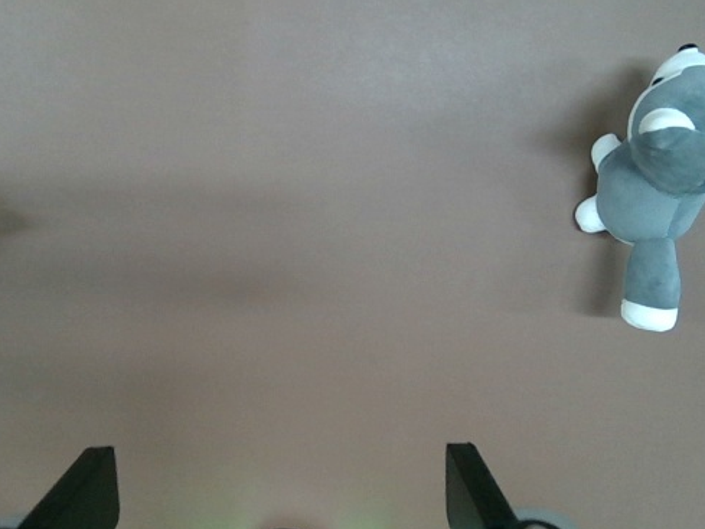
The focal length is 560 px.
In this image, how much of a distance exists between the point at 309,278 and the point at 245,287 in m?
0.077

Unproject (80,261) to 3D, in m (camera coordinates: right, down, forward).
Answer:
(-0.324, -0.003, 0.644)

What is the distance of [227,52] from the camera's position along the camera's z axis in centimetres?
59.3

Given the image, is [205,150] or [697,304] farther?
[697,304]

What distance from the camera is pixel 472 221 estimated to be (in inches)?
25.77

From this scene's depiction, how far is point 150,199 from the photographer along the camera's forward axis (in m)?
0.629

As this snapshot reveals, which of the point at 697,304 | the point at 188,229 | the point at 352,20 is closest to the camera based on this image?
the point at 352,20

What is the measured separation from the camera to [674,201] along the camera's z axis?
563 mm

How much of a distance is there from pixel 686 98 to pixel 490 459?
478 millimetres

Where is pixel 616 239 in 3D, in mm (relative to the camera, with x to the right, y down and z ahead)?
(307, -29, 668)

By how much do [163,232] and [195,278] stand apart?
6.6 centimetres

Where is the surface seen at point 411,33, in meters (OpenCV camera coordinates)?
(0.063, -0.249, 0.598)

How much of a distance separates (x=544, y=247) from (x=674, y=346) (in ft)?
0.697

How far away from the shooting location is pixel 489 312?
684mm

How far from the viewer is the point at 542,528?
0.108m

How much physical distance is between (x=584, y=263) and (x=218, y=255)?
43.2 cm

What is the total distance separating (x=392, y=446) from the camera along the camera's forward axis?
0.726m

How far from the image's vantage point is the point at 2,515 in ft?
2.387

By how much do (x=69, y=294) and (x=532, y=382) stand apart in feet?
1.898

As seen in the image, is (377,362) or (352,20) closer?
(352,20)

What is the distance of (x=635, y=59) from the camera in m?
0.616

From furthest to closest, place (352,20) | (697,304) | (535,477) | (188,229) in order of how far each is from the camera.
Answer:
(535,477)
(697,304)
(188,229)
(352,20)

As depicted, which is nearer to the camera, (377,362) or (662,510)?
(377,362)
